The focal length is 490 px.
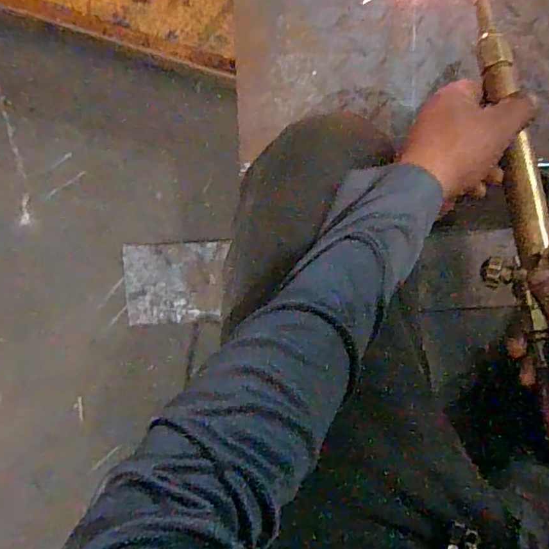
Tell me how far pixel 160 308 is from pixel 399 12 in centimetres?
43.9

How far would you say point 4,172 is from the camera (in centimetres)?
63.7

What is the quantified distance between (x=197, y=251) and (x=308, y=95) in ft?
0.78

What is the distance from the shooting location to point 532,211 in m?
0.35

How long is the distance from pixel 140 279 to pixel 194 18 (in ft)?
1.02

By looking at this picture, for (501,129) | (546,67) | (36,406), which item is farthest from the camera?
(36,406)

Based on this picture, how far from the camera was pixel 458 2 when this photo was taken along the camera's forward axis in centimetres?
48.3

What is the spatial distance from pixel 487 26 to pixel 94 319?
557 mm

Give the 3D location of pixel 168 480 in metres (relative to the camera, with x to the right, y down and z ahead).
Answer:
(-0.050, 0.103, 0.267)

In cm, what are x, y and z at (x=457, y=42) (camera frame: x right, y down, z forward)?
(19.6, -24.8, 49.1)

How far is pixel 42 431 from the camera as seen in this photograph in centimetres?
68.7

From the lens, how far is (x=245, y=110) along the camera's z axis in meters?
0.51

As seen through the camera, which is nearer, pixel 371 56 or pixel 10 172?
pixel 371 56

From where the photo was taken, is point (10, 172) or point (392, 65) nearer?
point (392, 65)

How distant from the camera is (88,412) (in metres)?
0.67

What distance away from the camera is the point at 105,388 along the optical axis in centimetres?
67.1

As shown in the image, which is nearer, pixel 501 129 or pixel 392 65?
pixel 501 129

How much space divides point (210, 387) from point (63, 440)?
464 mm

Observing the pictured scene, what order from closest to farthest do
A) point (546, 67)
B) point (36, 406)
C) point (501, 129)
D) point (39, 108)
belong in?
point (501, 129), point (546, 67), point (39, 108), point (36, 406)

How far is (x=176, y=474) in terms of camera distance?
26.8cm

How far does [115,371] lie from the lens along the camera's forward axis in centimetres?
66.8

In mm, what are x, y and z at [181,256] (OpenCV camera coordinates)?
(-107, -25, 630)

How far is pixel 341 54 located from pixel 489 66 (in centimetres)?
16.5
